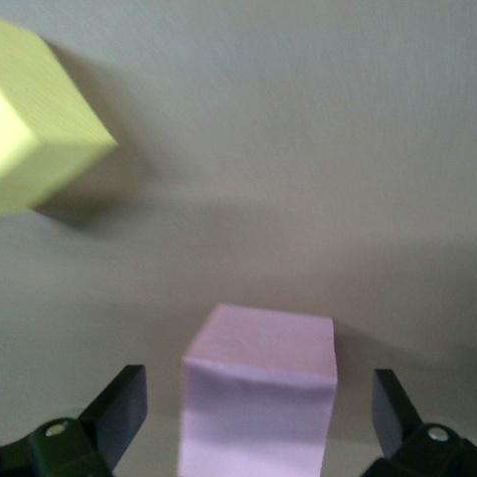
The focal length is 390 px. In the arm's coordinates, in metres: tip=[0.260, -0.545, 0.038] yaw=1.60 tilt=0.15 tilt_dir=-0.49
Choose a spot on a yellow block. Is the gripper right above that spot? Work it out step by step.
Yellow block: pixel (13, 130)
Where the gripper would land: (260, 388)
Error right in the image ~ -0.083 m
Error up in the image ~ 0.107 m
Image right, in the arm's axes = (cos(yaw), sin(yaw)) = (cos(1.60), sin(1.60)) = (-0.029, 1.000)
Image up, in the arm's axes = (-sin(yaw), cos(yaw)) = (-1.000, -0.029)
Move = error right * image right + error up * image up = -0.083 * (-0.029, 1.000) + 0.107 * (-1.000, -0.029) = (-0.105, -0.086) m
New position = tip + move = (0.260, -0.545) + (-0.105, -0.086) = (0.155, -0.631) m
Distance to move = sqrt((-0.105)**2 + (-0.086)**2) = 0.136 m
Lined up (within 0.02 m)? 0.136 >= 0.02, so no
